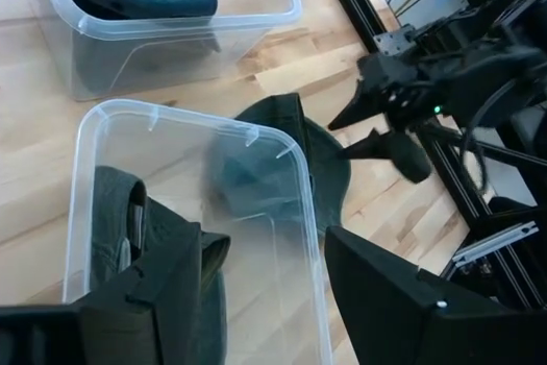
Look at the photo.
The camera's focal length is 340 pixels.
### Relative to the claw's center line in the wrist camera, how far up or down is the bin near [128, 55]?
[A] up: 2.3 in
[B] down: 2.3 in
A

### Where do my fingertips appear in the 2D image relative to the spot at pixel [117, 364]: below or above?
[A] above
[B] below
A

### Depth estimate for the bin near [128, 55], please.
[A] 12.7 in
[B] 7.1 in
A

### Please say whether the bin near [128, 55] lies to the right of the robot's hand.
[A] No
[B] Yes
A

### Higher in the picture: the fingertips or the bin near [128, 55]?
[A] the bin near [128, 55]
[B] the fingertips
A

